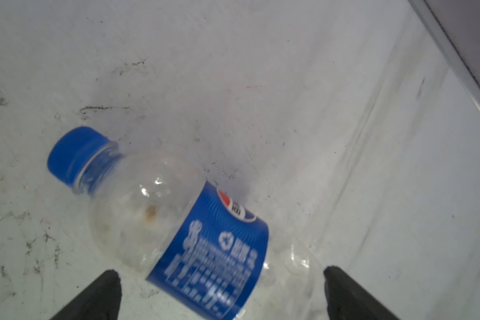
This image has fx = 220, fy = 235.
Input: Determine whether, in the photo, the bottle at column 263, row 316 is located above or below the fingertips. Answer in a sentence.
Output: The bottle at column 263, row 316 appears below the fingertips in the photo.
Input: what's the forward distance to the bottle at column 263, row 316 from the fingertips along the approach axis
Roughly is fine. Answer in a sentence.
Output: Counting only the direction the gripper points, the bottle is ahead of the jaw tips by 29mm.
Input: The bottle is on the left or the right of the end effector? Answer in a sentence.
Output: To reach the bottle, the hand has to go right.
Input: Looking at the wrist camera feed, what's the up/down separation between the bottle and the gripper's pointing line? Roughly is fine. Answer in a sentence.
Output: For the arm to point straight at the bottle, its up/down shift in the gripper's own frame is 80mm down.
